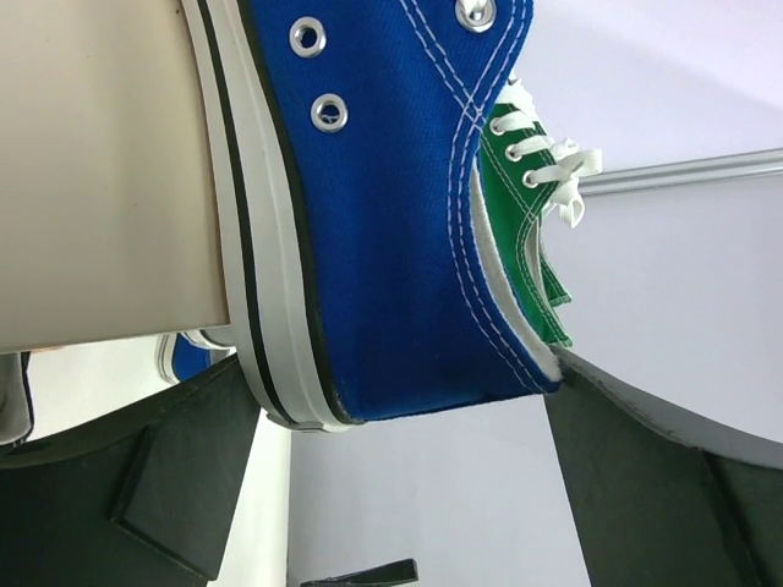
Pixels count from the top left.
1. Sideways, where's the green shoe at x=531, y=171 compared to the fingertips?
Roughly 7.1 centimetres to the right for the green shoe at x=531, y=171.
2. I need to know whether the outer blue shoe at x=346, y=109 is less than 5 centimetres from the hand's fingertips.
no
3. Robot, how far forward along the gripper's pointing direction is the green shoe at x=531, y=171 from your fingertips?
13.8 centimetres more.
